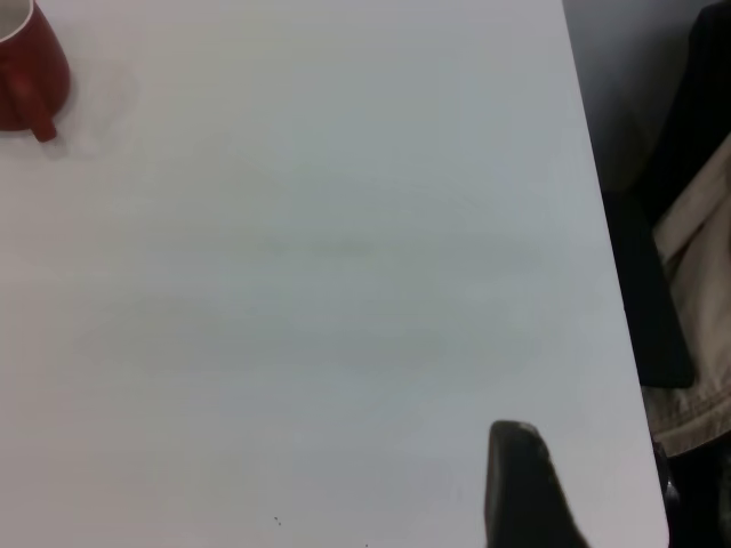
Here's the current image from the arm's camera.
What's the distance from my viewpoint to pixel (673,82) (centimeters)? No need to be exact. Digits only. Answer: 99
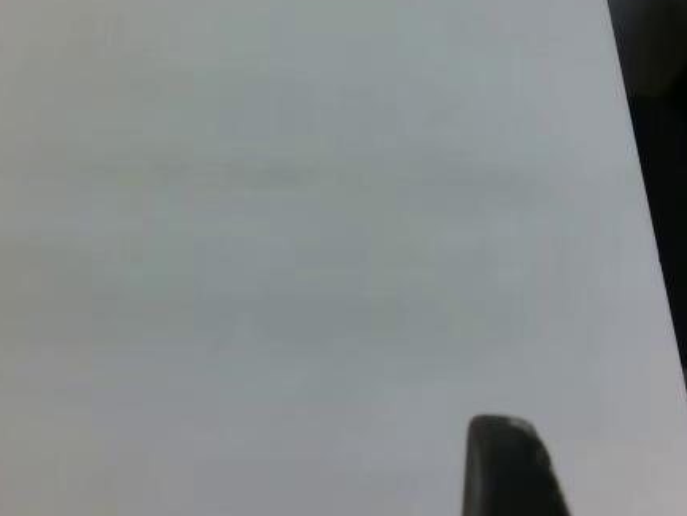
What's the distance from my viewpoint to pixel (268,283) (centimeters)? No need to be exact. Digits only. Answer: 51
